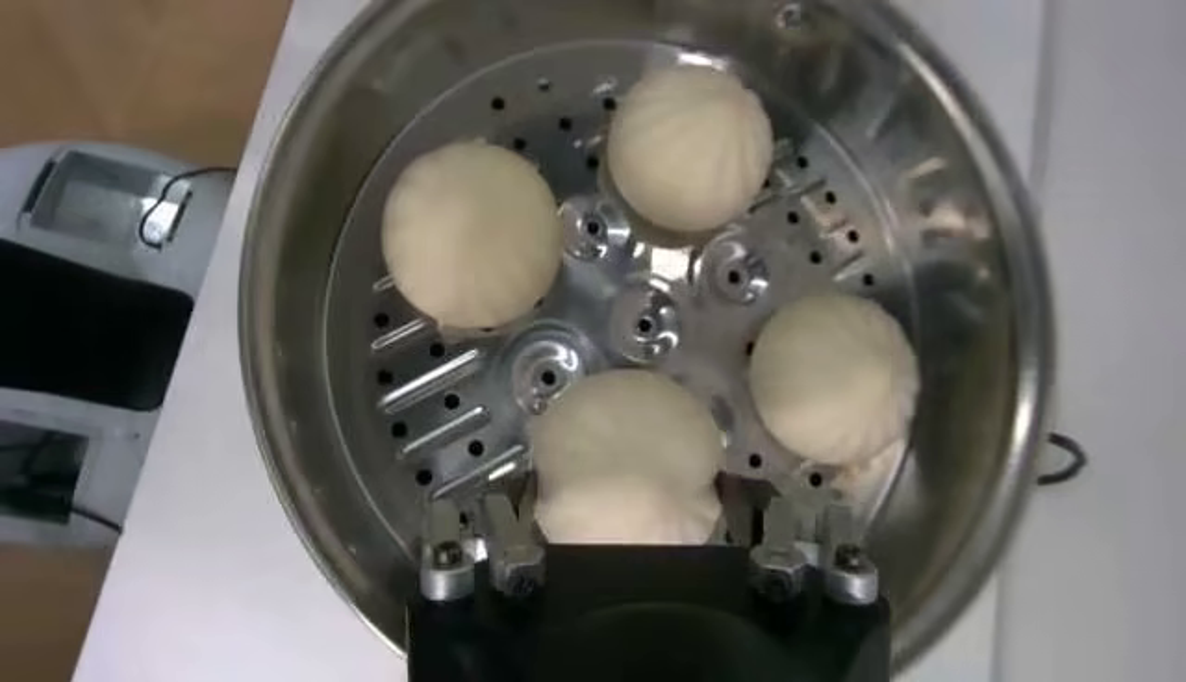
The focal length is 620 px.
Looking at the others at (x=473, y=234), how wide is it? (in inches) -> About 2.8 in across.
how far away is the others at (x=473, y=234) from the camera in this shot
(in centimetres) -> Approximately 22.9 cm.
